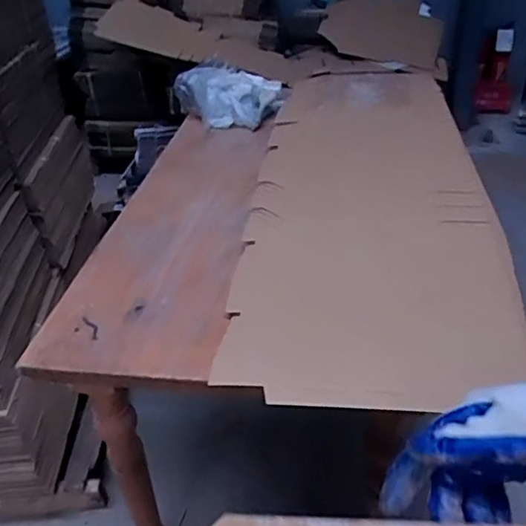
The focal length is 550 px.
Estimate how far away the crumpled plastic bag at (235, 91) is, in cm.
142.5
